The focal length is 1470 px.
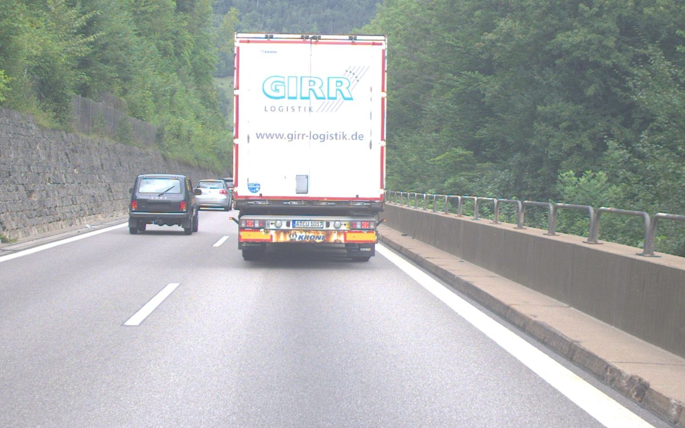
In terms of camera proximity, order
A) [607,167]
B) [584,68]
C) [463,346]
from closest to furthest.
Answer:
[463,346], [607,167], [584,68]

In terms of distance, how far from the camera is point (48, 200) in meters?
36.7

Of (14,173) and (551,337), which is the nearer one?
(551,337)

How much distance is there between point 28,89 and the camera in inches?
1485

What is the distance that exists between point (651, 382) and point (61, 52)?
34154 millimetres

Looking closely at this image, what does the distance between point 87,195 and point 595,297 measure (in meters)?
29.6

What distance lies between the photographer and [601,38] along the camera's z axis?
45268 mm

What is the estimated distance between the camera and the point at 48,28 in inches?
1710

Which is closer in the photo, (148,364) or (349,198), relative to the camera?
(148,364)

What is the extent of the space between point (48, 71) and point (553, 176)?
16593 millimetres

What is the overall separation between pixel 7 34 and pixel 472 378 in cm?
2660

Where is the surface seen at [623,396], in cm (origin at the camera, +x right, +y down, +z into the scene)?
(201, 129, 1051)

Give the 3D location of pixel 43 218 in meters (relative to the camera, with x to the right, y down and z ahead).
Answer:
(-7.24, 0.10, 35.50)

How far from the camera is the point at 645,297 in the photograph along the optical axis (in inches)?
520

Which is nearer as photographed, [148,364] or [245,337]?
[148,364]

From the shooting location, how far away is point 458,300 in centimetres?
1856

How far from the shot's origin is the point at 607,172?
4577 cm

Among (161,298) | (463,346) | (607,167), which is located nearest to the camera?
(463,346)

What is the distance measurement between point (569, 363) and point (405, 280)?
9923mm

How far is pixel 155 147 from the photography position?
68.1 meters

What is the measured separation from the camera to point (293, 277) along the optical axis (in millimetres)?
22172

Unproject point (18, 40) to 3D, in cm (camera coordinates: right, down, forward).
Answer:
(-793, -424, 3582)

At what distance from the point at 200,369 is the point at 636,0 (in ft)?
118
